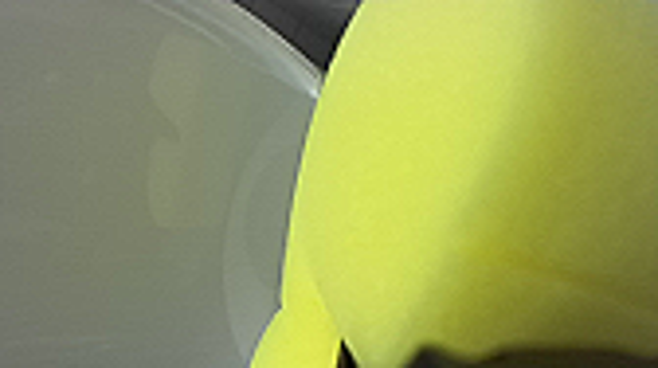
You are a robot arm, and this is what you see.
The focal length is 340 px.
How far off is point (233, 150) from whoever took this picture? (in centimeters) 27.4 cm.
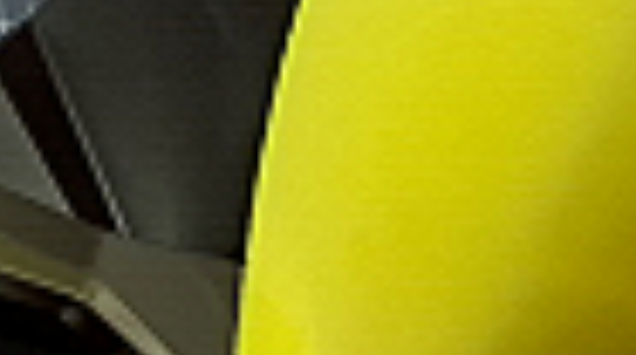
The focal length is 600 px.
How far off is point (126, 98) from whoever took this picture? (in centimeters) 42.1 cm.
